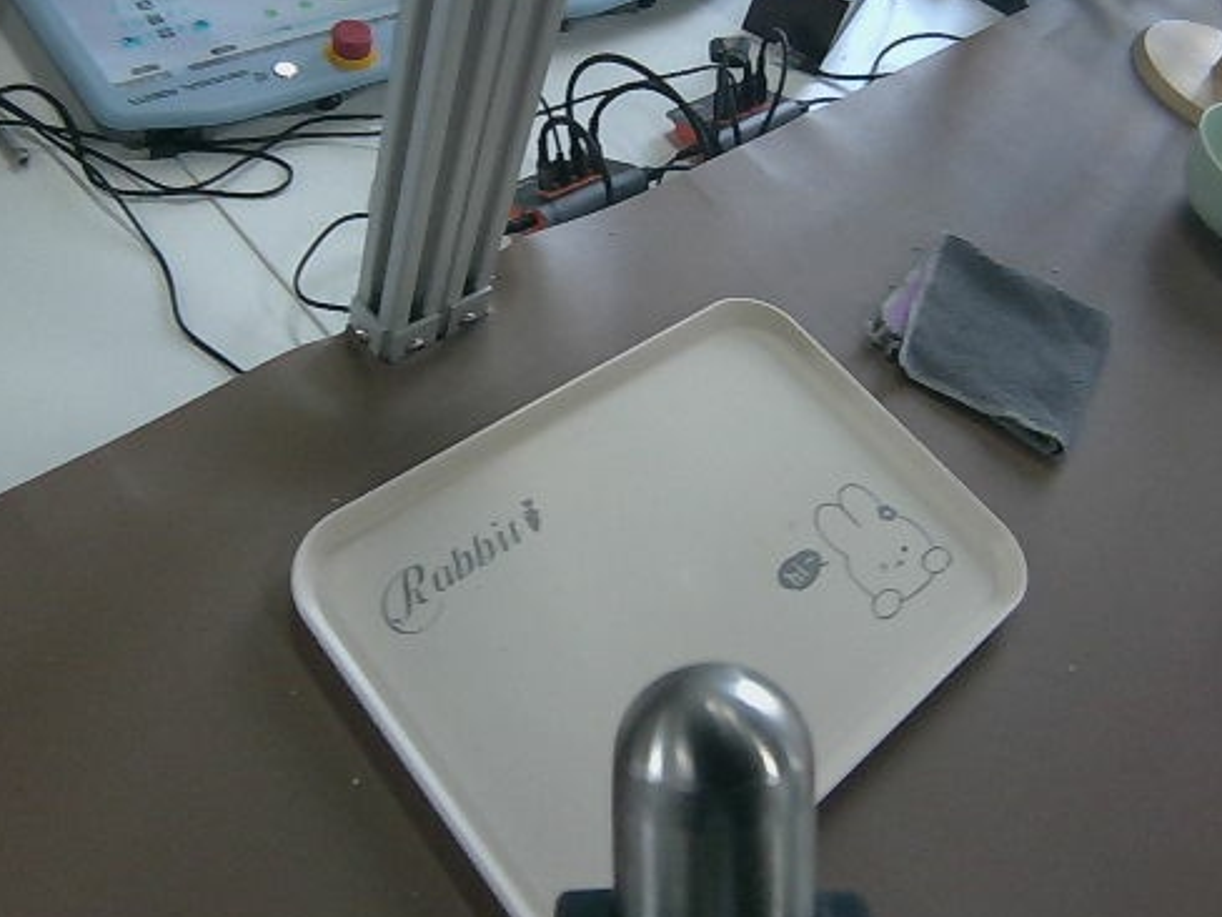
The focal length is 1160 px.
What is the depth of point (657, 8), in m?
1.010
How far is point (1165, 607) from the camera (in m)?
0.599
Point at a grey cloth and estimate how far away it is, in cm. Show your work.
Position in the image: (982, 331)
Endpoints: (897, 286), (1090, 393)
Size in the image = √((1090 - 897)² + (393 - 286)²) = 221 px
Actual size ≈ 12.6 cm
Distance from the camera = focal length × actual size / size in the image = 1160 × 12.6 / 221 = 66.1 cm
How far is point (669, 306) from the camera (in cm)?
64.6
